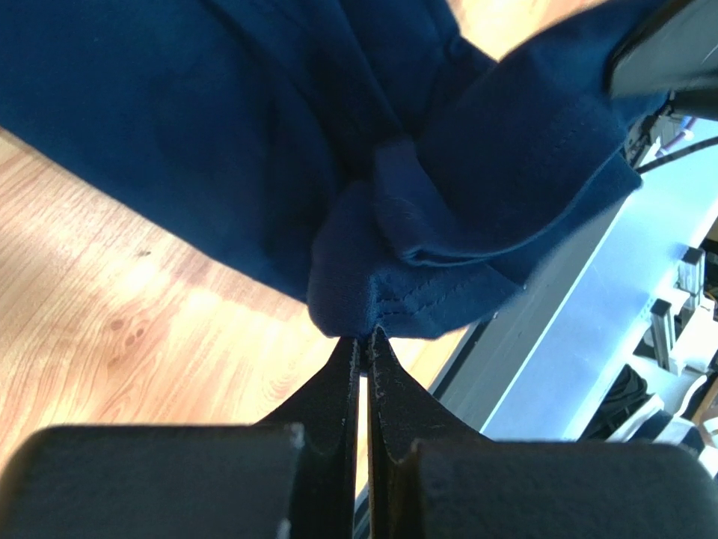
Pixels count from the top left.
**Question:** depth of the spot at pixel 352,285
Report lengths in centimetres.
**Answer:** 15.5 centimetres.

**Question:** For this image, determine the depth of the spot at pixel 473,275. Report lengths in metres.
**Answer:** 0.179 metres.

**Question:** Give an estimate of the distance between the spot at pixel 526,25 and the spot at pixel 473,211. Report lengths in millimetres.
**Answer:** 209 millimetres.

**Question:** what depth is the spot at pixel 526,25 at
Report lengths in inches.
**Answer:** 12.1 inches.

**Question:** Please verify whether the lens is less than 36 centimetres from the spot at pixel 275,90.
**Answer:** Yep.

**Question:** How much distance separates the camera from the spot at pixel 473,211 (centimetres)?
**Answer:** 16.5 centimetres.

